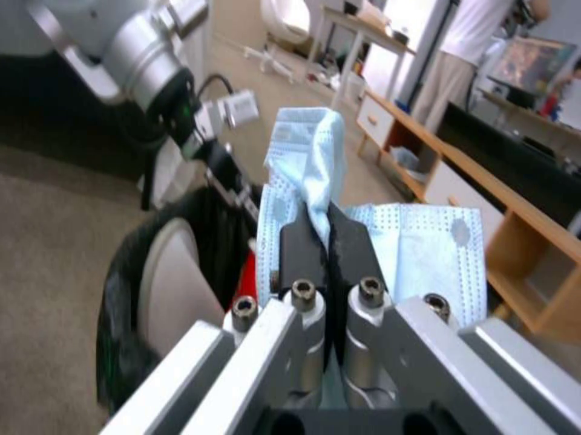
The distance of the surface at 531,298 from the surface at 548,192 is about 43cm.
The z-distance from the camera to the surface at 476,19 is 219cm.
Measured from the camera, the surface at 102,175 sits behind the surface at 49,319 by 37cm.
Of the surface at 548,192 and the surface at 73,335, the camera is closer to the surface at 73,335.
The camera is separated from the surface at 526,315 by 111cm.
From where the picture was taken, the surface at 531,298 is about 125cm away.
